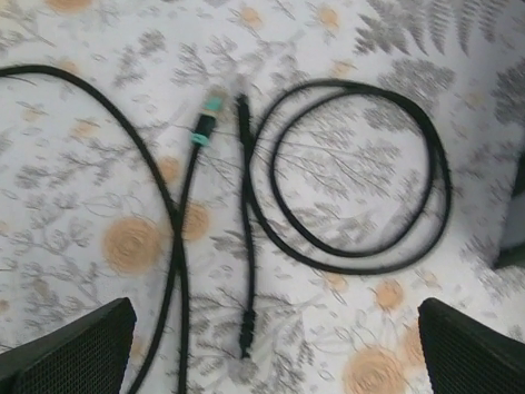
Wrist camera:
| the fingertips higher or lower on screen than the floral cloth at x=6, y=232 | lower |
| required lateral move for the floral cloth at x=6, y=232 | left |
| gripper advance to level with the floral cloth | 5.1 in |
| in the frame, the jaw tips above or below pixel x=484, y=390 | above |
